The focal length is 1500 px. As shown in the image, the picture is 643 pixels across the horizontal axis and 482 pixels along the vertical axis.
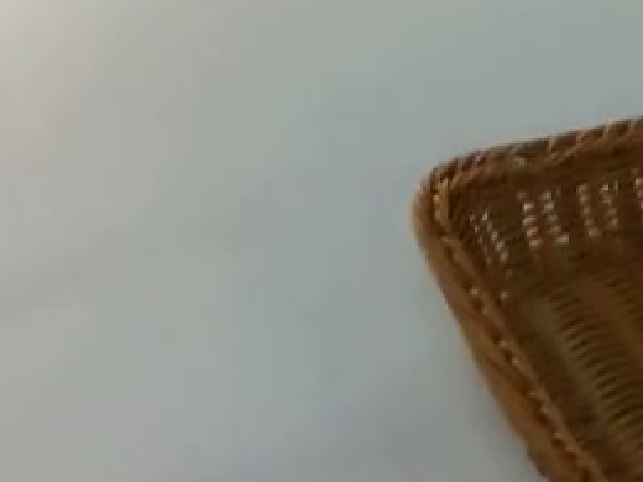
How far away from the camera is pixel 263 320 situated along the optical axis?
2.033 feet

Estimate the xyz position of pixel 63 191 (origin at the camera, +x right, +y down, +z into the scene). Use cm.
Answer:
(-11.3, -2.1, 68.0)

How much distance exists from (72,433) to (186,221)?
12.2cm

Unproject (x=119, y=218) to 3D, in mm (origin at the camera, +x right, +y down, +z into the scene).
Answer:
(-87, -9, 666)

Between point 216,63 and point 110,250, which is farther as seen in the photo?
point 216,63

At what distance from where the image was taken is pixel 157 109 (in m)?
0.720

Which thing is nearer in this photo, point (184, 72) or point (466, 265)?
point (466, 265)

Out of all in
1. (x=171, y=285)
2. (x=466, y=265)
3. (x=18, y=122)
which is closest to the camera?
(x=466, y=265)

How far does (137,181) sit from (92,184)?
0.019 meters

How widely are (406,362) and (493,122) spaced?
15.8 centimetres

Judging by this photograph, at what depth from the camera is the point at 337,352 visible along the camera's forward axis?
0.605 m

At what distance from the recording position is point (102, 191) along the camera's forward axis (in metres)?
0.679

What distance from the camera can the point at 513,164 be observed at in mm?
590

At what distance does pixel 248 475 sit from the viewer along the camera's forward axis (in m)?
0.562

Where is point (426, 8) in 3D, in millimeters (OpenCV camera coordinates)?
(54, -119, 774)

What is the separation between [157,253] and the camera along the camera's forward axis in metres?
0.650

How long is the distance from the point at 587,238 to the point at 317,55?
0.195m

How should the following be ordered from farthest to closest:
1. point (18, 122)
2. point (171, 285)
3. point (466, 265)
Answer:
1. point (18, 122)
2. point (171, 285)
3. point (466, 265)

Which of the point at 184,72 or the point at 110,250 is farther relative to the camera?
the point at 184,72

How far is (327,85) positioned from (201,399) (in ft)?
0.663

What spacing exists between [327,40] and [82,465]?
0.278 meters

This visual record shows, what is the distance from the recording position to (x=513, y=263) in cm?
60.6

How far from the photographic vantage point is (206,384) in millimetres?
596
